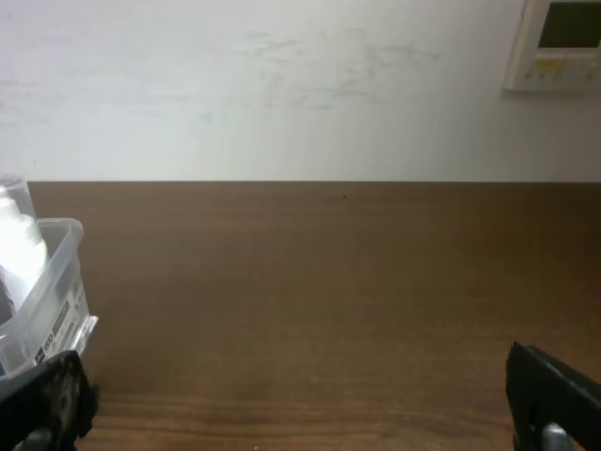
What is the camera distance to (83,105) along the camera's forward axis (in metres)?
0.566

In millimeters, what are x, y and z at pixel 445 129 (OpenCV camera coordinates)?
(213, -142, 611)

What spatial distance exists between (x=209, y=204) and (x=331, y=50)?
0.266 metres

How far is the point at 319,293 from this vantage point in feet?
1.306

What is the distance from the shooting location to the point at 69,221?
0.295 m

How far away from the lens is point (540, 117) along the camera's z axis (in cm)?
60.7

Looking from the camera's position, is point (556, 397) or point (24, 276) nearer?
point (556, 397)

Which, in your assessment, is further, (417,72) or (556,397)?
(417,72)

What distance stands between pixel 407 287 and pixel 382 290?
0.088 feet

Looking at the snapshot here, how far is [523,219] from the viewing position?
54.9cm

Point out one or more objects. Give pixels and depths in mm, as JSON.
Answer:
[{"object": "panel", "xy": [584, 40], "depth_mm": 548}, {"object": "white wall", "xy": [257, 87], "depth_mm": 567}]

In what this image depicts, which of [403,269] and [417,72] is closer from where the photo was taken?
[403,269]

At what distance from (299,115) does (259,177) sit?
0.372 ft

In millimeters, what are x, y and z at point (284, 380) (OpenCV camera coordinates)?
(-12, 116, 306)

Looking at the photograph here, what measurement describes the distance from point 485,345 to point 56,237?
13.84 inches

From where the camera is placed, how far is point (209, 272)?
419 millimetres

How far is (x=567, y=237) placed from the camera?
51.3 cm

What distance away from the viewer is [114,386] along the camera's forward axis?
292 mm
